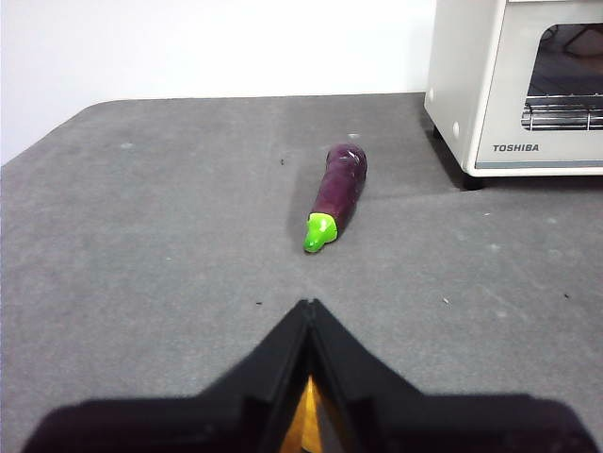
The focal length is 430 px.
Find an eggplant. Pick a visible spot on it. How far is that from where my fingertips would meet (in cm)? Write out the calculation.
Where the fingertips would meet: pixel (311, 329), depth ≈ 12.3 cm
Eggplant: pixel (338, 192), depth ≈ 38.7 cm
Forward = object depth − fingertip depth = 38.7 − 12.3 = 26.4 cm
Right of the fingertips ≈ 2.6 cm
Down from the fingertips ≈ -6.1 cm
Total distance = √(forward² + right² + down²) = √(26.4² + 2.6² + (-6.1)²) = 27.2 cm
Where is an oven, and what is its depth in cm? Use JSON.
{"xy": [528, 85], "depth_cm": 36.5}
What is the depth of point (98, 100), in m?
0.765
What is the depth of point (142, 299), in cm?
32.1
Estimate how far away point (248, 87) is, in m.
0.754
